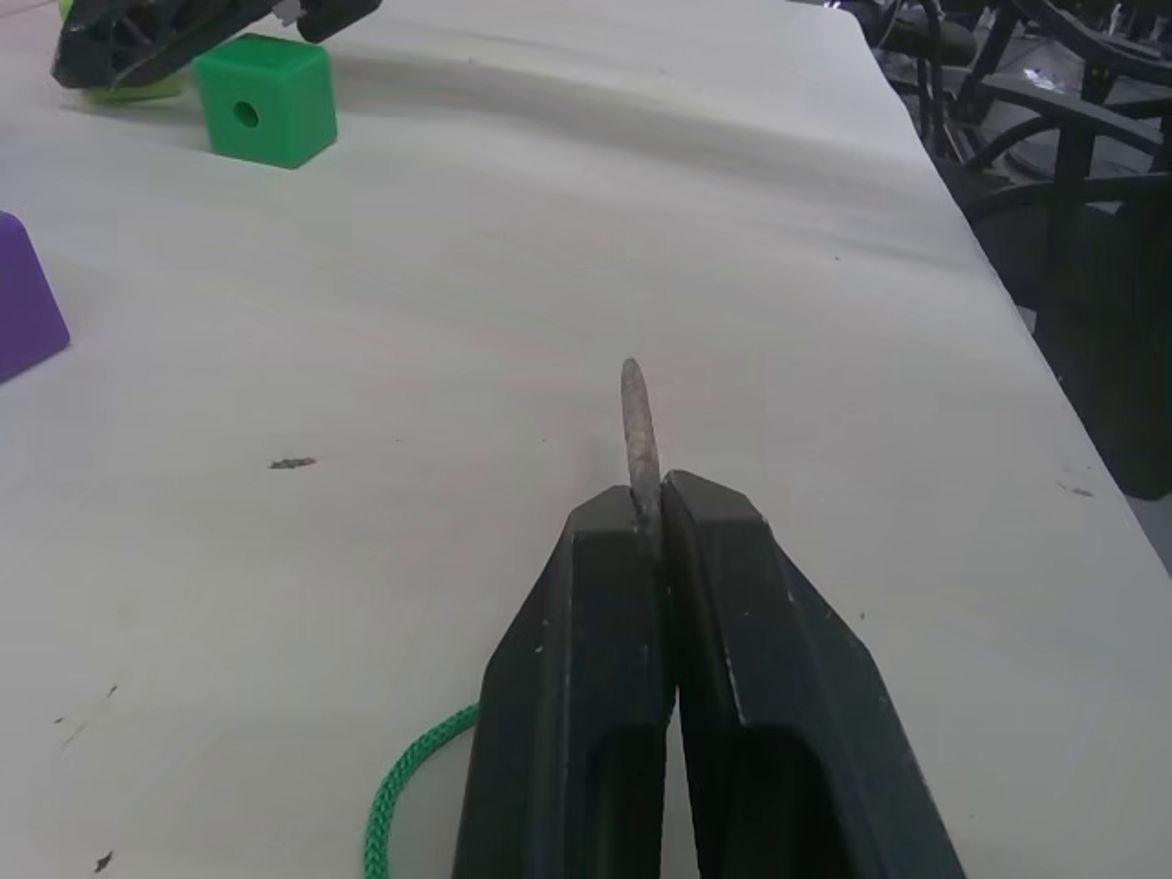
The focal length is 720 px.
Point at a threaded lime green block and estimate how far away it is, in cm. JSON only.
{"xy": [266, 90], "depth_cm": 20.2}
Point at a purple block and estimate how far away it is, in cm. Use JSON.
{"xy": [33, 334], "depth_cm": 13.8}
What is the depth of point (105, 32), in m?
0.208
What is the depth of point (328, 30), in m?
0.242
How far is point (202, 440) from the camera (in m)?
0.131
